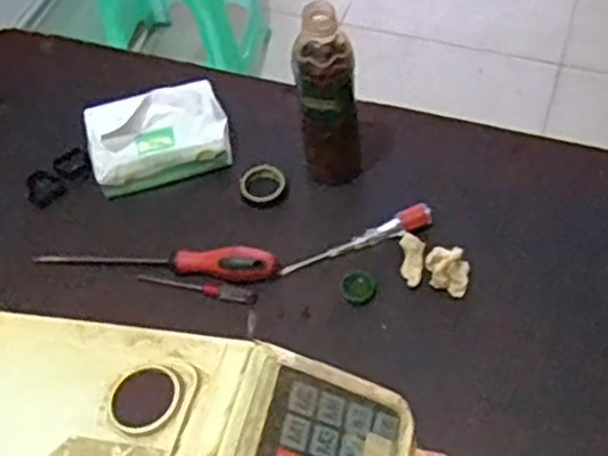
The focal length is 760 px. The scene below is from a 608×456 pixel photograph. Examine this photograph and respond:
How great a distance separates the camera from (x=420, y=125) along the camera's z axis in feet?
2.77

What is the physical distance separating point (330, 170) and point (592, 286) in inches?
11.33

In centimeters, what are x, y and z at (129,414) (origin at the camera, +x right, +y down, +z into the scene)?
(-8.5, 9.1, 37.6)

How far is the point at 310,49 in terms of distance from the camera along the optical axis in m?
0.68

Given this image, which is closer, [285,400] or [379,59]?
[285,400]

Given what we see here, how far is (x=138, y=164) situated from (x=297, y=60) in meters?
0.22

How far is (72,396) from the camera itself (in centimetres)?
38.9

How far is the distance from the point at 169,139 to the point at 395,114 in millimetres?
250

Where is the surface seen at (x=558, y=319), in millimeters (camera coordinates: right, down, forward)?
(243, 88, 717)

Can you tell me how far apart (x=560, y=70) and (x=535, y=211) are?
3.969 feet

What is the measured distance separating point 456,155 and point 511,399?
0.27 meters

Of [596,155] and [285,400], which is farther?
[596,155]

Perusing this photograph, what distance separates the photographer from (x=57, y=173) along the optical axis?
0.85 meters

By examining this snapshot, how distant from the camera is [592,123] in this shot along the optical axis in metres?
1.92

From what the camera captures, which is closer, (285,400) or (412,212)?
(285,400)

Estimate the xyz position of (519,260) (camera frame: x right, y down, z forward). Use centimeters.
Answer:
(21.5, 3.2, 75.0)

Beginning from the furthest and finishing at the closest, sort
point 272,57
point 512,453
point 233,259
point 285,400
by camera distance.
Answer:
point 272,57 → point 233,259 → point 512,453 → point 285,400

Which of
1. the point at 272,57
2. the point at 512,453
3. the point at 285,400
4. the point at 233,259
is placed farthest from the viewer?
the point at 272,57

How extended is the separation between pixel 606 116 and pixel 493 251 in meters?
1.29

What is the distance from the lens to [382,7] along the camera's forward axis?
1987mm

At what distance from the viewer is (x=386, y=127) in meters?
0.83

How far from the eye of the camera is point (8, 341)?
1.379ft

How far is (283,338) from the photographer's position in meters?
0.71
